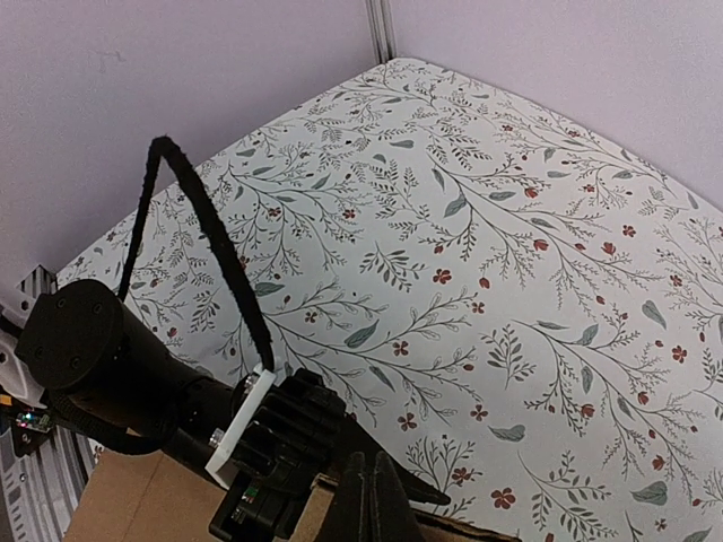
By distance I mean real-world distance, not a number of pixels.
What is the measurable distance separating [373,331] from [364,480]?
248 millimetres

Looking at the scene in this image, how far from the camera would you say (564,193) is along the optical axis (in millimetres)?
383

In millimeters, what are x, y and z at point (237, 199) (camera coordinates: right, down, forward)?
(-158, -88, 465)

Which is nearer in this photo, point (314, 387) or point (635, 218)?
point (314, 387)

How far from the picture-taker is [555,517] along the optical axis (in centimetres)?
20.9

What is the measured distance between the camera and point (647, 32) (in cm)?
29.2

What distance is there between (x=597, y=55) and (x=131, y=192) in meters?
0.70

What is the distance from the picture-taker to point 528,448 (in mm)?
244

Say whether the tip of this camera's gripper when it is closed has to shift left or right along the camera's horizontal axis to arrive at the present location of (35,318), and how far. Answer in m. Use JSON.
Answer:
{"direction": "left", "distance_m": 0.161}

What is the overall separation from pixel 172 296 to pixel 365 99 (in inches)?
15.74

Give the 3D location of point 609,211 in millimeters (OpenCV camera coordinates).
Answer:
(267, -62, 357)

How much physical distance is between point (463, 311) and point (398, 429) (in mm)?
115

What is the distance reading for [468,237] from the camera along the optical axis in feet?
1.21

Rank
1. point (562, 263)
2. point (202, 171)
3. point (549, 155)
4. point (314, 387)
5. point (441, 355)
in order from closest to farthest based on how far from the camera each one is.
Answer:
point (314, 387) < point (441, 355) < point (562, 263) < point (549, 155) < point (202, 171)

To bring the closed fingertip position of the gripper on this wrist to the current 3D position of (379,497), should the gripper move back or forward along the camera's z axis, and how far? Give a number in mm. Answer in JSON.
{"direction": "back", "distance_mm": 22}

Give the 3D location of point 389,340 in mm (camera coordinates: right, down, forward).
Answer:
(22, 60, 318)

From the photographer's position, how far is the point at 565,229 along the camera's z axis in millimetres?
354

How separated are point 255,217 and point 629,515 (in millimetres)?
469

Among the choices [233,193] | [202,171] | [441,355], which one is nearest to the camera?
[441,355]

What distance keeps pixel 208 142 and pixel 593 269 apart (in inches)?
22.67

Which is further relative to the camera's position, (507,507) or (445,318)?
(445,318)

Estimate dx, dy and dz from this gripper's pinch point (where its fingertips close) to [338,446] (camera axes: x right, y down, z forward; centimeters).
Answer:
(-1.3, 3.2, 7.8)

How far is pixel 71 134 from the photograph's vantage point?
0.42 metres

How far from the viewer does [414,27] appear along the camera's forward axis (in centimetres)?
58.7

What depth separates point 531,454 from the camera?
0.24 meters

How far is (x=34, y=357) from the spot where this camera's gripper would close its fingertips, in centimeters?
15.5

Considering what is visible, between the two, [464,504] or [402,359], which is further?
[402,359]
